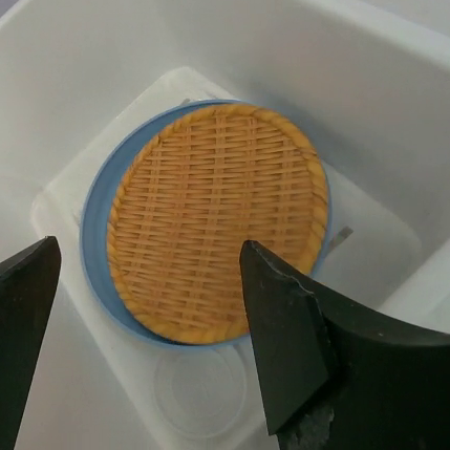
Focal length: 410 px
From the fingertips, how far forward (along the gripper axis) is the plastic bin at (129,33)? About 27.7 centimeters.
Is the plastic bin positioned to the left or right of the gripper in this frame? Left.
